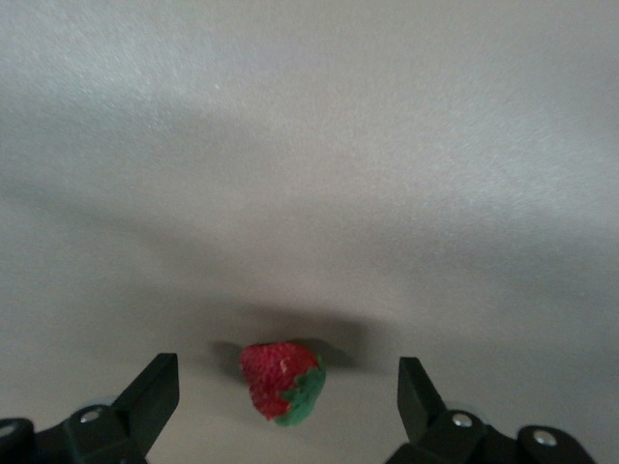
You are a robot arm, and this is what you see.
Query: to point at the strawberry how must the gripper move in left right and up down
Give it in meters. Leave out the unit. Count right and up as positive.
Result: (-0.001, 0.009)
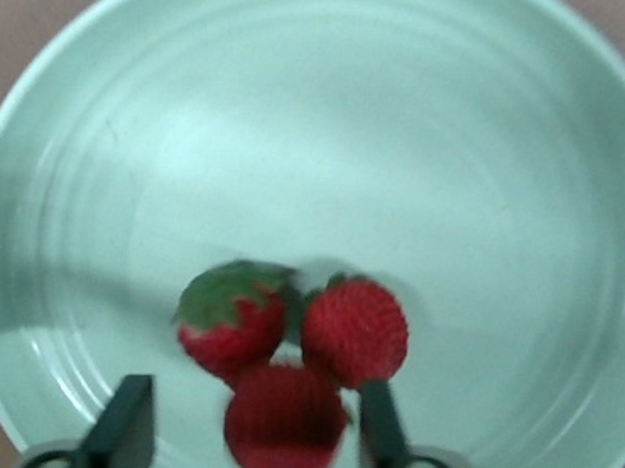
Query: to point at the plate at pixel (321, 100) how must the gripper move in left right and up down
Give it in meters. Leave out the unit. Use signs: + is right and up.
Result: (0.017, 0.085)
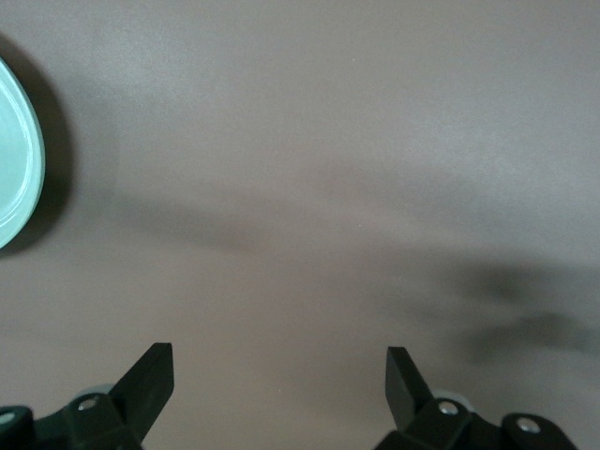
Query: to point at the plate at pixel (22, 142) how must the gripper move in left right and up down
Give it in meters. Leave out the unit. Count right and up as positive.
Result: (-0.210, 0.119)
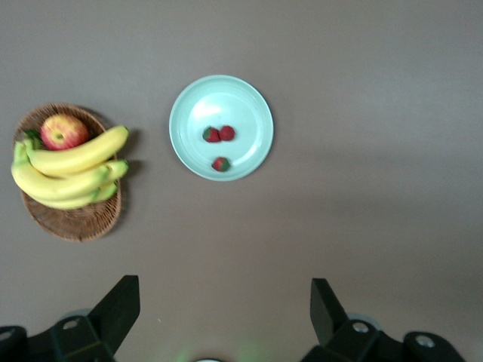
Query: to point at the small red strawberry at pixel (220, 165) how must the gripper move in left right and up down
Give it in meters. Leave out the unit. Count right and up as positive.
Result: (-0.036, 0.063)
